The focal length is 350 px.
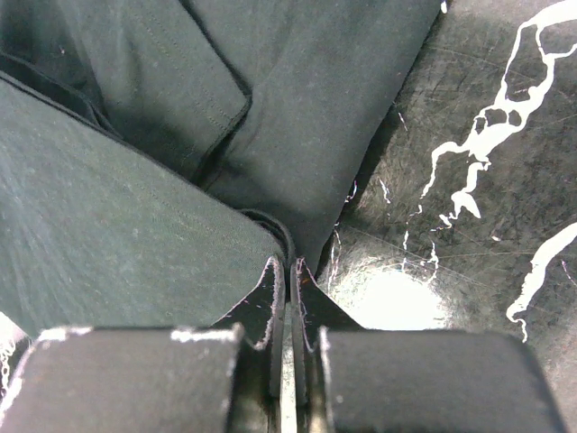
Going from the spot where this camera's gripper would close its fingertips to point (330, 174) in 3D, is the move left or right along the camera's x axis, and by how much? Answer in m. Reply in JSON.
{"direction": "right", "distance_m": 0.020}

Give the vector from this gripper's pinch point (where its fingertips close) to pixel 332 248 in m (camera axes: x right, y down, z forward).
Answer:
(0.022, -0.005, 0.029)

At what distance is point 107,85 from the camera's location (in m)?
0.21

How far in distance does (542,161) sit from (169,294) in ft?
0.66

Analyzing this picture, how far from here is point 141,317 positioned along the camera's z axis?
23.2 cm

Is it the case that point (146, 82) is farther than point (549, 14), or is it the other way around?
point (146, 82)

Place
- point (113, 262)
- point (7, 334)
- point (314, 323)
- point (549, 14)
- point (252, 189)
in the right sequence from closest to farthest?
point (314, 323)
point (549, 14)
point (252, 189)
point (113, 262)
point (7, 334)

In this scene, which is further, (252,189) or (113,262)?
(113,262)

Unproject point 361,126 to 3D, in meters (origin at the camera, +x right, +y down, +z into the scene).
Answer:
(0.031, -0.041, 0.155)

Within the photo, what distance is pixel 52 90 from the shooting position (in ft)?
0.73

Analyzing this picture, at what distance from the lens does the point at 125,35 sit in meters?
0.20

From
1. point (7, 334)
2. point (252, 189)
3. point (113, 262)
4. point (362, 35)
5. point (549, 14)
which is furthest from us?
point (7, 334)

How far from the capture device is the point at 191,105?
189 mm

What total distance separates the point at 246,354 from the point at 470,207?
0.437ft

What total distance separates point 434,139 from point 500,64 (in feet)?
0.11

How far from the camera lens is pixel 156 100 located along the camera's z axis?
19.8 centimetres

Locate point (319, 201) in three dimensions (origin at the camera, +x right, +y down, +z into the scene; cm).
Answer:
(1.3, -0.9, 17.1)

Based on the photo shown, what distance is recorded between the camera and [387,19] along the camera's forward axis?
0.464 feet

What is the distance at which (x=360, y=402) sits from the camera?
0.099ft

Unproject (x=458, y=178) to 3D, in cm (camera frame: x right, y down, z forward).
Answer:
(6.9, -1.7, 14.6)

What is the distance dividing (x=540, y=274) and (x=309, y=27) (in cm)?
14.2

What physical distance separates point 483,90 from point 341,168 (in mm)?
64

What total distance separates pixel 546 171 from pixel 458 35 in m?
0.06

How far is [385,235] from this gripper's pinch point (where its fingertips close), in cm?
4.9

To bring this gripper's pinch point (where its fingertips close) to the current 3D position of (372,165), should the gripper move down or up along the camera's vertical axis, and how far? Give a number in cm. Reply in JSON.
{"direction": "up", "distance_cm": 4.4}

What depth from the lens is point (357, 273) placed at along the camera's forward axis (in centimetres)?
17.5

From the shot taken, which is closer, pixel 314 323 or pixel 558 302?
pixel 314 323
